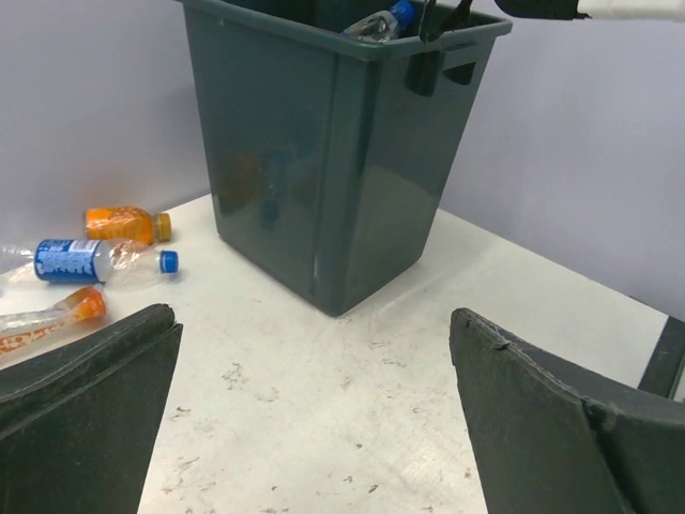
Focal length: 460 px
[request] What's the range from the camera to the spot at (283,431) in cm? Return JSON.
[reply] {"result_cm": 46.8}
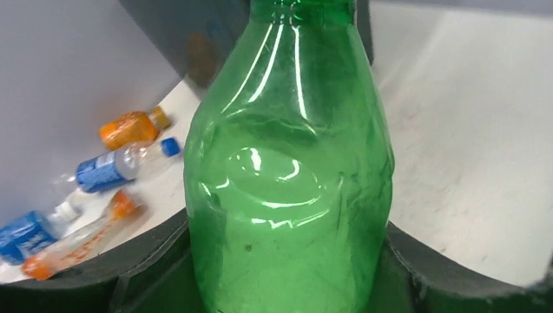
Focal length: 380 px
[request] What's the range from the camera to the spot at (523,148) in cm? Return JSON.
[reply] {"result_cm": 44.9}
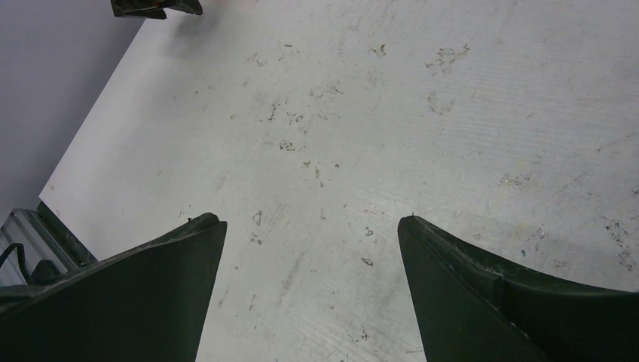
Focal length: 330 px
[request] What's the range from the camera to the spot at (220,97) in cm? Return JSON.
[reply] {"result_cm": 42.4}
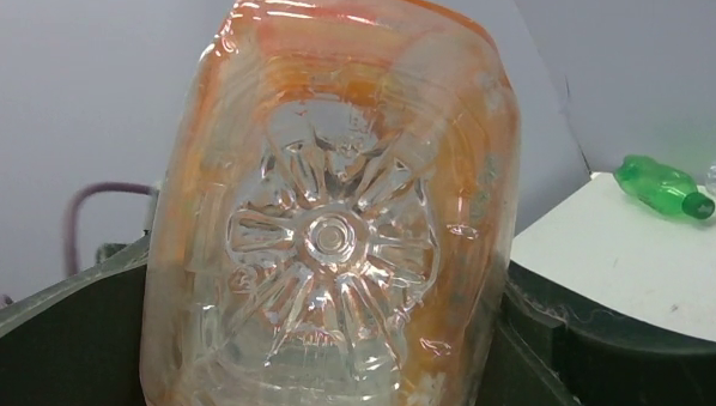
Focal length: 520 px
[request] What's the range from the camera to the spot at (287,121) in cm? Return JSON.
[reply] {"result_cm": 9.2}
